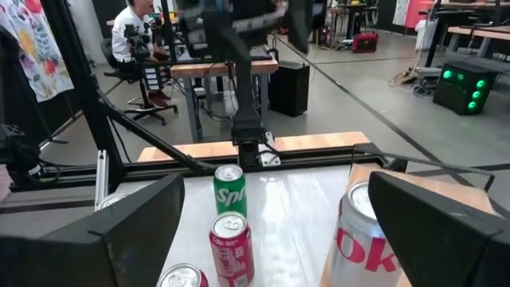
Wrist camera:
Query: With respect to the camera, is the edge can located at (229, 174) moved farther or closer when it's brought to the red Coca-Cola can located at (183, 275)?
Result: closer
Query: is the edge can located at (229, 174) on the left or right of the robot's hand in this shot?
Result: left
Query: Which sideways direction, as seen in the image, moves the gripper toward the red Coca-Cola can located at (183, 275)?
Result: left
